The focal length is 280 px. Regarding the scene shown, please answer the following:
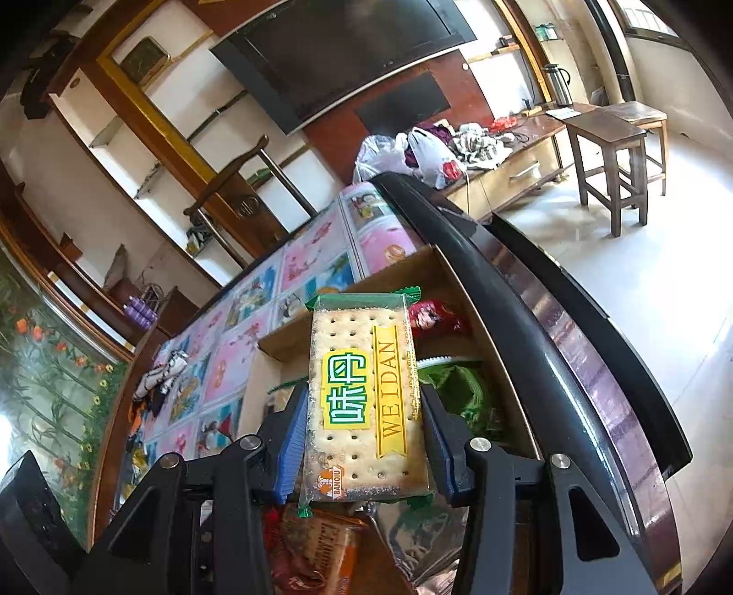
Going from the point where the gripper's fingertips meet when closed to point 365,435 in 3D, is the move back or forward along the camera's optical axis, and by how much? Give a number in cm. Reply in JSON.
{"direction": "back", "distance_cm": 2.9}

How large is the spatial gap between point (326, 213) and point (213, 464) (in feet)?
1.592

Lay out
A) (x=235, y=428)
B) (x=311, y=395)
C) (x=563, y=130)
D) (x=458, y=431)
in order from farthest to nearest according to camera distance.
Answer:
1. (x=563, y=130)
2. (x=235, y=428)
3. (x=311, y=395)
4. (x=458, y=431)

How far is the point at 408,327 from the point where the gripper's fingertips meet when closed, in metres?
0.037

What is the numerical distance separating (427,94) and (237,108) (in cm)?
104.2

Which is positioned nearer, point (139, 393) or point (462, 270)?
point (462, 270)

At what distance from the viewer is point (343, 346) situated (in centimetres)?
12.3

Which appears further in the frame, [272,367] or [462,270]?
[272,367]

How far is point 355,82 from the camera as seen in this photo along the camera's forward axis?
1032mm

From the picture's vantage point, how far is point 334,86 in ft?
3.368

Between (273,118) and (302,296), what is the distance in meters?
1.200

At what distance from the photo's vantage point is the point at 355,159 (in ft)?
4.498

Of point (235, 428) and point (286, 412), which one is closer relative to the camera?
point (286, 412)

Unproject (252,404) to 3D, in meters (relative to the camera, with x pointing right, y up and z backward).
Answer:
(-0.103, -0.083, -0.241)

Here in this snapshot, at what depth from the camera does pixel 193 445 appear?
0.308m

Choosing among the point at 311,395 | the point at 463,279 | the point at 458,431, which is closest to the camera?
the point at 458,431

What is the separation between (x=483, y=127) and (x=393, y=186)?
149.2cm

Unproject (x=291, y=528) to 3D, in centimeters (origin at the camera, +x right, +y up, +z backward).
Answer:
(-4.6, -13.9, -14.1)

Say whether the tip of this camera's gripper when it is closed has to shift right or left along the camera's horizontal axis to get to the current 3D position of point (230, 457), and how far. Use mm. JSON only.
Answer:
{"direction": "left", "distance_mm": 39}

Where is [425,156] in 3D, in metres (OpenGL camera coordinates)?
(0.288, 0.726, -1.107)

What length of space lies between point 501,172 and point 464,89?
0.640 meters

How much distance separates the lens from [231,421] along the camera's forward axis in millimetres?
293

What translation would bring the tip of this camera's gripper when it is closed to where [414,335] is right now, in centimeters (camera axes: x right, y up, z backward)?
(3.4, 2.3, -5.6)

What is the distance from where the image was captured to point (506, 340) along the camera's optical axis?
17.3 cm

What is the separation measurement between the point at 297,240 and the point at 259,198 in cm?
63.6

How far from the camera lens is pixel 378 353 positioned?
0.121 meters

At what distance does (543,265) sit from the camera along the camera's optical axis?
0.804 feet
